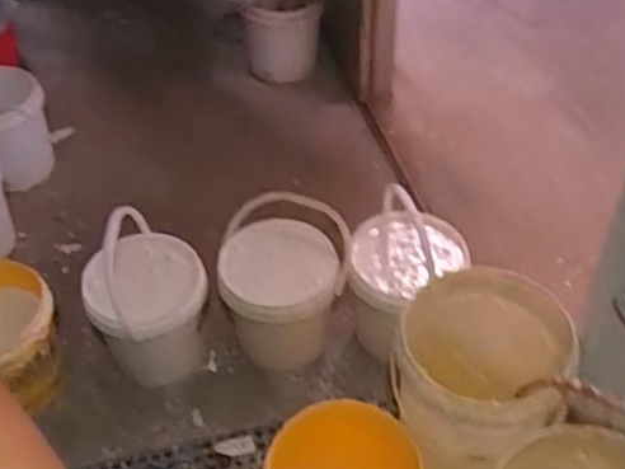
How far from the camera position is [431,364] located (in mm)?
1493

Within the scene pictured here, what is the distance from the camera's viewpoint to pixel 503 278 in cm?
158.9

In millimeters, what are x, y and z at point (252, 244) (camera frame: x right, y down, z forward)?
(-137, 24, 1754)

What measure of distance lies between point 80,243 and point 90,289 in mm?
564

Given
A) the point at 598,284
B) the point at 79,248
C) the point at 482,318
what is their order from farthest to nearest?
the point at 79,248 → the point at 482,318 → the point at 598,284

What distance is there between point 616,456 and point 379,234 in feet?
2.394

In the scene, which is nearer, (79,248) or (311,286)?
(311,286)

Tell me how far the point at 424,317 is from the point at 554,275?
3.492ft

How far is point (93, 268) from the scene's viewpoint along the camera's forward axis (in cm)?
176.1

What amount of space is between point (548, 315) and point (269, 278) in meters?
0.582

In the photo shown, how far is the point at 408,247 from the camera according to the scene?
180.4 centimetres

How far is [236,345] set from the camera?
1963mm

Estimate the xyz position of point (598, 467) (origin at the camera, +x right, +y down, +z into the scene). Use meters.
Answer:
(0.496, 0.404, 1.354)

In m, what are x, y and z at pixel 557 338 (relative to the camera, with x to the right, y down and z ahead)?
(0.477, 0.205, 1.538)

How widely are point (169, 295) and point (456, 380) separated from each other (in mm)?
637

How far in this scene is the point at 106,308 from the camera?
1.689 meters

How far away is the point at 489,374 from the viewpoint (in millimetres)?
1530

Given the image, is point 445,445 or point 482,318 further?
point 482,318

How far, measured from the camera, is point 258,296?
1.677 meters

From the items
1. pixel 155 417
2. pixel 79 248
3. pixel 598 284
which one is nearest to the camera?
pixel 598 284

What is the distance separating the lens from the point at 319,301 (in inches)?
66.56

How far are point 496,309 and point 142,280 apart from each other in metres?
0.762
